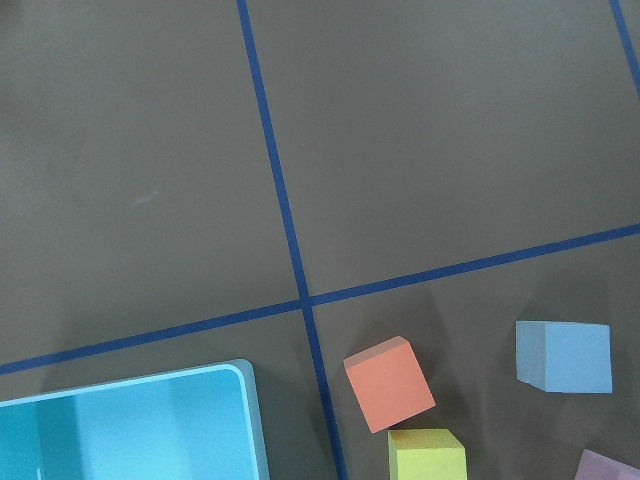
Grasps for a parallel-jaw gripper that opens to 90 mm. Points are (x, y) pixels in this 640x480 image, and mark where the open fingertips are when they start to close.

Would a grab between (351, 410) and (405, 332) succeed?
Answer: Yes

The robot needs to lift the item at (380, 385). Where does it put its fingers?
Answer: [[345, 398], [426, 362]]

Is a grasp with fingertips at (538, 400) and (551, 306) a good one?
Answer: Yes

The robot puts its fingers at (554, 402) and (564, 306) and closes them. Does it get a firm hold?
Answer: Yes

